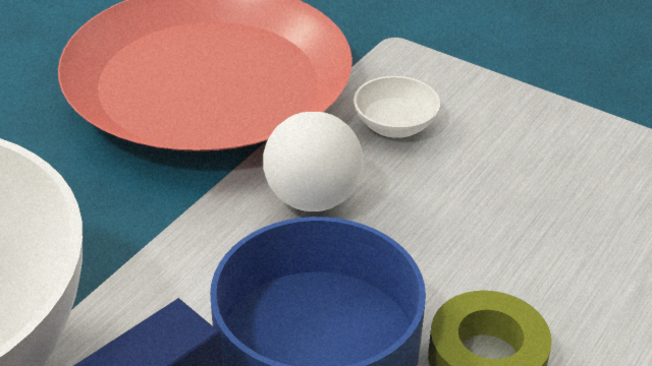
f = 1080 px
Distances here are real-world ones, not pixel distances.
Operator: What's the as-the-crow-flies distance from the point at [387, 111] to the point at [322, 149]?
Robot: about 4.6 inches
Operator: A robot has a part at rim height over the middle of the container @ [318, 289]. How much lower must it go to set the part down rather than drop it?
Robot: about 1.5 inches
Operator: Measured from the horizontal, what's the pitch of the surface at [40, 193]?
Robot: about 76 degrees
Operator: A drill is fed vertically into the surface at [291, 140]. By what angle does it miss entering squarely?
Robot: about 35 degrees
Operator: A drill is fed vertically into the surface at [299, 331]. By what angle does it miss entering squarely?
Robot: about 0 degrees
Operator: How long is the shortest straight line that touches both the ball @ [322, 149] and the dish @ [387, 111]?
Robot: about 1.5 inches
